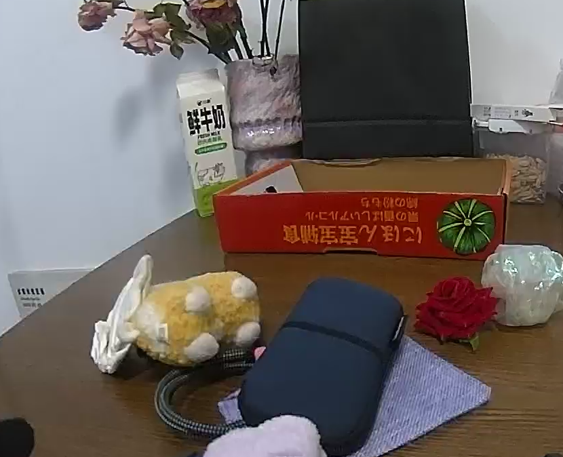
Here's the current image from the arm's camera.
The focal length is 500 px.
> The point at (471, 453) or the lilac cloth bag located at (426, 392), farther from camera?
The lilac cloth bag located at (426, 392)
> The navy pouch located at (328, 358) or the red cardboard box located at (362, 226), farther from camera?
The red cardboard box
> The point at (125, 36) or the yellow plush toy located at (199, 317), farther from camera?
The point at (125, 36)
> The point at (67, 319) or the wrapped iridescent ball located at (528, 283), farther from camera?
The point at (67, 319)
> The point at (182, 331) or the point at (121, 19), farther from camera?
The point at (121, 19)
